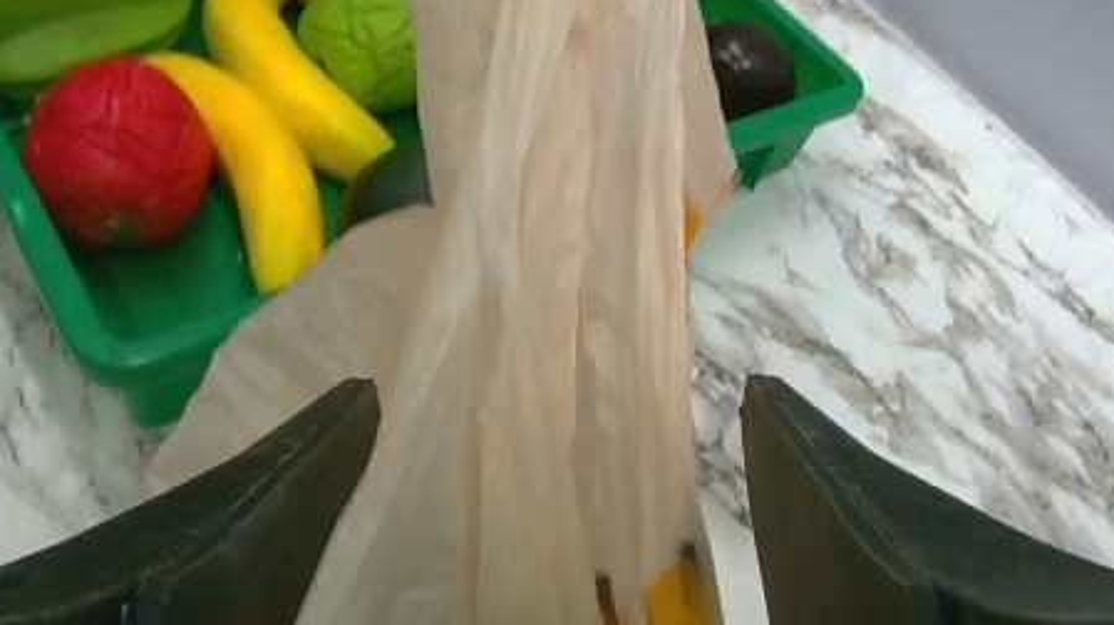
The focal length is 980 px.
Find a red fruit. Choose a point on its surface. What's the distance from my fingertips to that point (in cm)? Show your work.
Where the fingertips would meet: pixel (562, 402), depth ≈ 14.9 cm
Red fruit: pixel (117, 155), depth ≈ 34.0 cm
Ahead = object depth - fingertip depth = 34.0 - 14.9 = 19.1 cm
Right of the fingertips ≈ -16.4 cm
Down from the fingertips ≈ -6.1 cm
Total distance = √(ahead² + right² + down²) = √(19.1² + (-16.4)² + (-6.1)²) = 25.9 cm
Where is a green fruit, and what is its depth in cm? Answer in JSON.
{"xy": [356, 26], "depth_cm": 41.8}
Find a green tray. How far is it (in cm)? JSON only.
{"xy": [140, 316], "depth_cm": 36.3}
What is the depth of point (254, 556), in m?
0.094
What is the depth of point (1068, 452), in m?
0.446
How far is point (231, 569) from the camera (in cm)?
8.8
